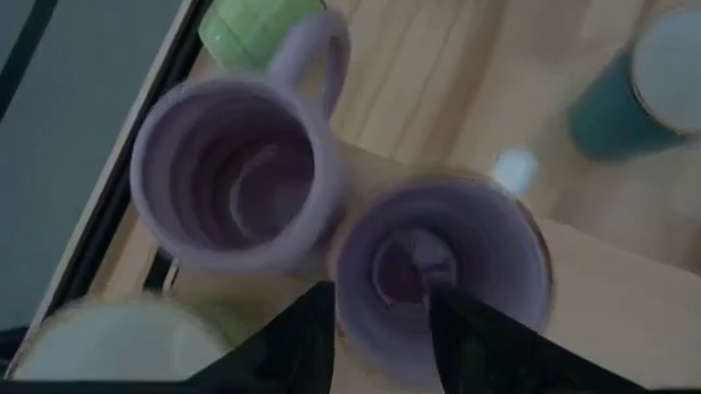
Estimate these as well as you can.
<question>A scan reads the image's pixels row by row starting from the bottom. Which does it reach first, the ribbed lavender mug at pixel (237, 178) or the teal-sided mug at pixel (680, 88)?</question>
<answer>The ribbed lavender mug.</answer>
<question>Suppose the frame were flipped horizontally; would the teal-sided mug at pixel (680, 88) then be rightward of the ribbed lavender mug at pixel (237, 178)?</question>
<answer>No.</answer>
